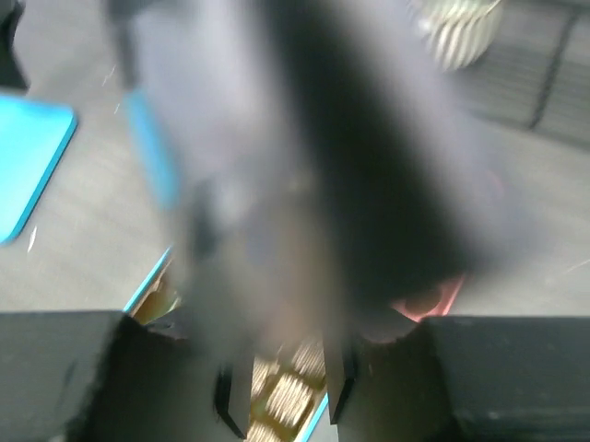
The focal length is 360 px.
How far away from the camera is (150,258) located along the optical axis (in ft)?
1.260

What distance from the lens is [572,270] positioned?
1.086ft

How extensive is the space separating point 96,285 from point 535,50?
1.846ft

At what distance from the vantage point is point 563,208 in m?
0.353

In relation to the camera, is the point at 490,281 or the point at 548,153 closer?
the point at 490,281

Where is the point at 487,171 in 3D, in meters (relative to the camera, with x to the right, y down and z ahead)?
(0.200, -0.051, 0.375)

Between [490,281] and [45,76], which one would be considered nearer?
[490,281]

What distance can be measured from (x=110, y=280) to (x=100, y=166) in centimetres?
14.5

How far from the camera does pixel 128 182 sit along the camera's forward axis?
421 mm

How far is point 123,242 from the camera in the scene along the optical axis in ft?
1.295

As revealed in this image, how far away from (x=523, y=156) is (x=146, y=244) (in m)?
0.414

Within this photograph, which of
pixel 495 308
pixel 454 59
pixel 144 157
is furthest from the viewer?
pixel 144 157

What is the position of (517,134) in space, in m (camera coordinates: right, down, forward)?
(0.239, -0.093, 0.387)

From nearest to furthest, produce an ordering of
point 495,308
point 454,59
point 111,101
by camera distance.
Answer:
point 495,308, point 454,59, point 111,101

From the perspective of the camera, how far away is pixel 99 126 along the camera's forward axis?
1.496 feet

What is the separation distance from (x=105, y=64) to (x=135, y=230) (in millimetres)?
260

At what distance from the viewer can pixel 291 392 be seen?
1.024ft

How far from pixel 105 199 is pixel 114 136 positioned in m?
0.086

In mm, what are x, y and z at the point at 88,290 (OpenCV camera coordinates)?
(-220, 74, 379)

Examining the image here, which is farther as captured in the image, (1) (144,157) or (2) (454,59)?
(1) (144,157)

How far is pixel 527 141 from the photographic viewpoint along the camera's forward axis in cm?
38.3

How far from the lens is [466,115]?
15.74 inches

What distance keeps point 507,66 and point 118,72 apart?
49.3 cm
